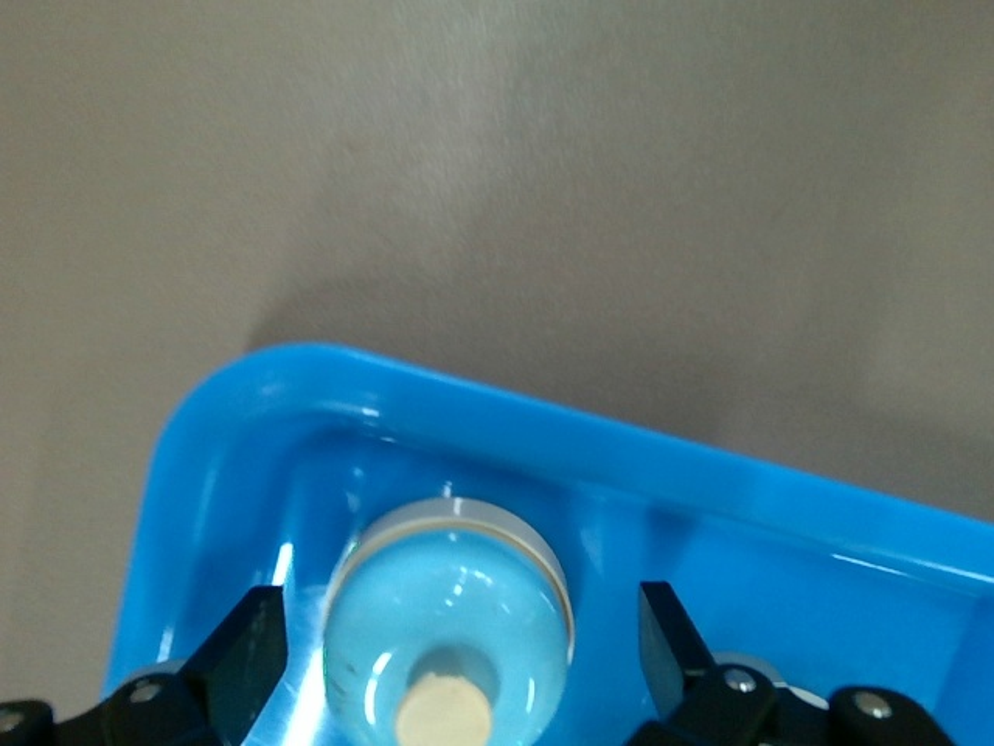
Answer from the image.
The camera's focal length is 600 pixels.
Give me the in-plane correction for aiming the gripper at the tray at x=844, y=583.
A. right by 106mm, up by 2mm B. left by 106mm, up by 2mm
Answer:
A
